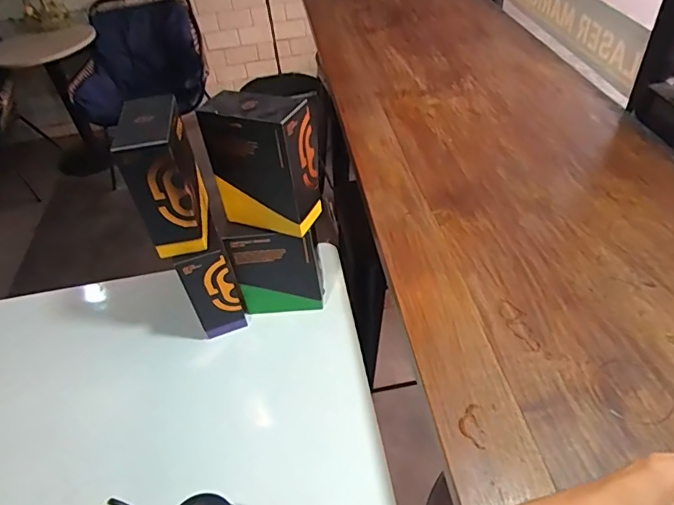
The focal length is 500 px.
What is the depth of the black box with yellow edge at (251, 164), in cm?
61.0
